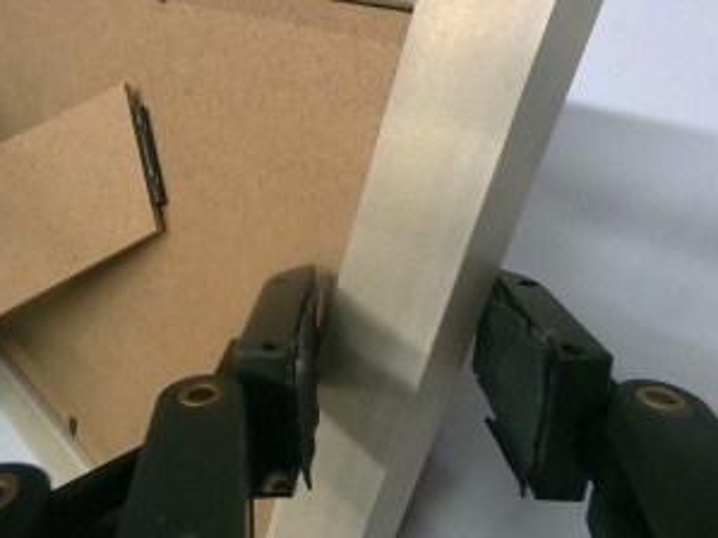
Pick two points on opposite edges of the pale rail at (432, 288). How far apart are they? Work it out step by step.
Real span ≈ 2.5 cm
Edge pixels: (346, 256), (481, 307)
Span in the image = √((481 - 346)² + (307 - 256)²) = 144 px
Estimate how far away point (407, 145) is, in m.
0.08
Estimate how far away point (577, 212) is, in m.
0.18
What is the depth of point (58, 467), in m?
0.20
